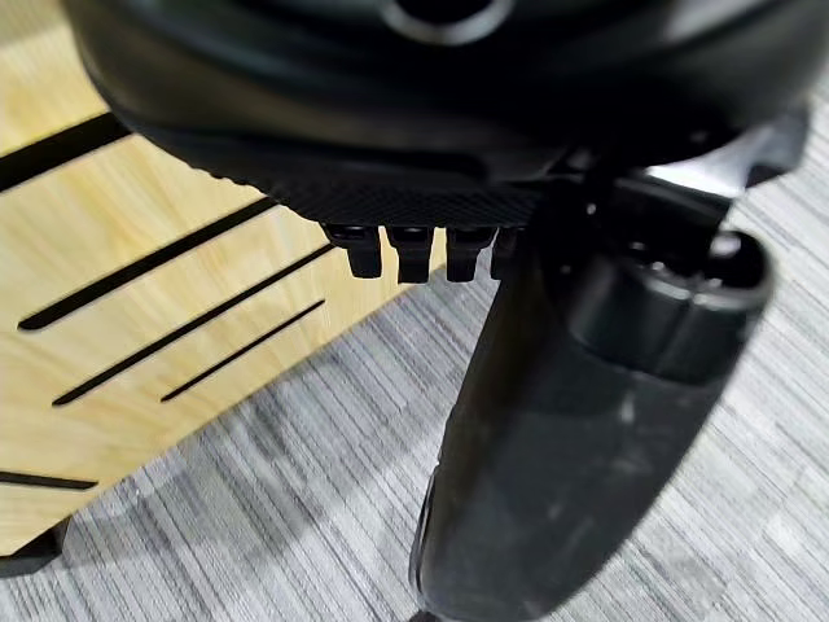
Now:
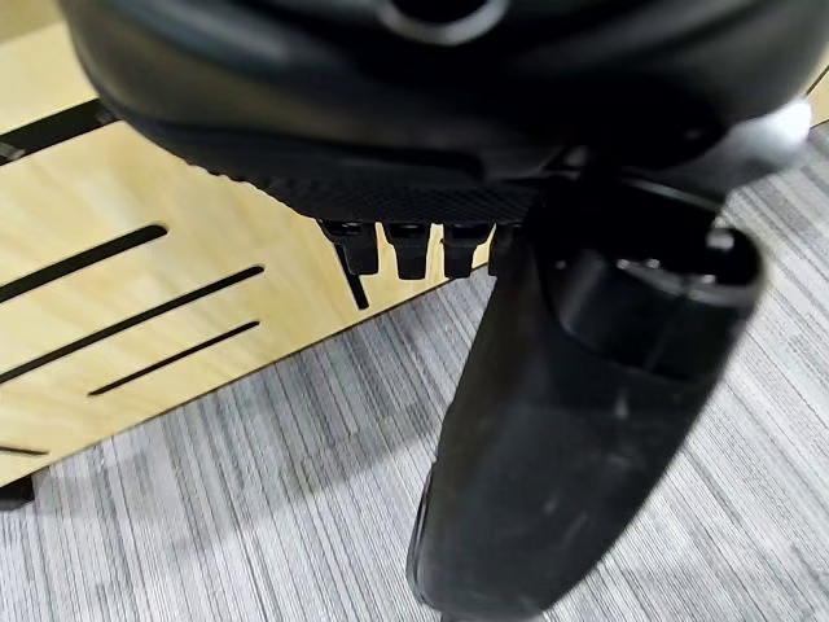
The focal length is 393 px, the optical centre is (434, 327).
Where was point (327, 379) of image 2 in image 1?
[363, 362]
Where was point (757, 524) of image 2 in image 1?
[746, 411]
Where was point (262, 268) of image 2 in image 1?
hidden
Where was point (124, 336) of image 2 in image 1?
[218, 327]
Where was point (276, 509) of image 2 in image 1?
[347, 494]
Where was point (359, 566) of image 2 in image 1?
hidden
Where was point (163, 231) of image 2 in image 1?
hidden
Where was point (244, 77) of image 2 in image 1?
on the gripper
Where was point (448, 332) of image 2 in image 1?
[465, 301]
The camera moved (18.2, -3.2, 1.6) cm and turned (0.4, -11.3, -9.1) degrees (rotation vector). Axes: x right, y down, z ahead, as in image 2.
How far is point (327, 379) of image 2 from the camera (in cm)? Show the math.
Same point in image 1: (363, 362)
Lens distortion: small
Without the rotation = (363, 362) rotated by (-0.4, 11.3, 9.1) degrees = (436, 359)
Parallax in x = 436 − 327 = 109 px
Pixels from centre = 436 − 434 = 2 px
Depth = (focal length × move right − pixels from centre × move ahead) ÷ parallax = (393 × 18.2 − 2 × 1.6) ÷ 109 = (7152.6 − 3.2) ÷ 109 = 7149.4 ÷ 109 = 65.6 cm
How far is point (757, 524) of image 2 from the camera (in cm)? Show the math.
Same point in image 1: (746, 411)
Lens distortion: small
Without the rotation = (746, 411) rotated by (-0.4, 11.3, 9.1) degrees = (876, 497)
Parallax in x = 876 − 757 = 119 px
Pixels from centre = 876 − 434 = 442 px
Depth = (focal length × move right − pixels from centre × move ahead) ÷ parallax = (393 × 18.2 − 442 × 1.6) ÷ 119 = (7152.6 − 707.2) ÷ 119 = 6445.4 ÷ 119 = 54.2 cm
